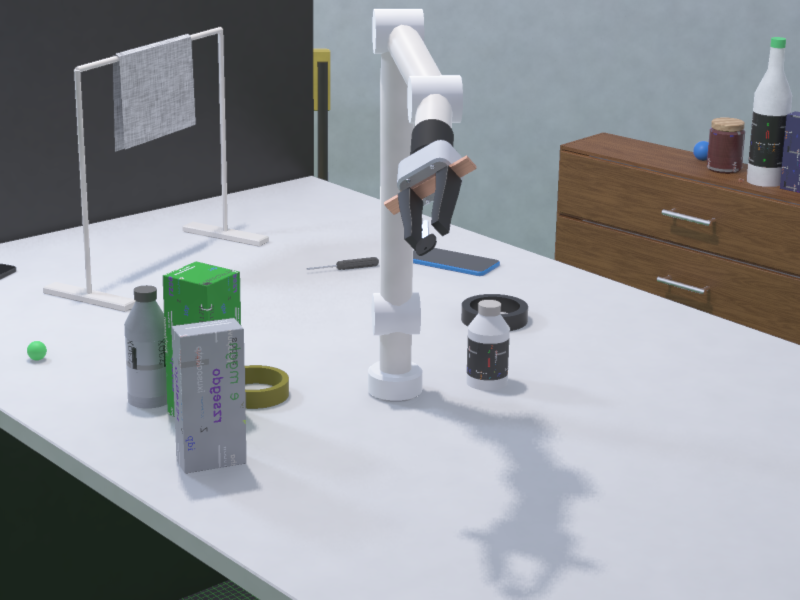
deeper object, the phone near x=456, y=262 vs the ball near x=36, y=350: the phone
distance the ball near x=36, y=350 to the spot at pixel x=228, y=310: 36 cm
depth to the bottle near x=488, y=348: 220 cm
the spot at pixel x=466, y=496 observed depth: 193 cm
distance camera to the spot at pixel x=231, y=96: 303 cm
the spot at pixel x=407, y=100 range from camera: 208 cm
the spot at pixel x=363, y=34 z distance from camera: 478 cm
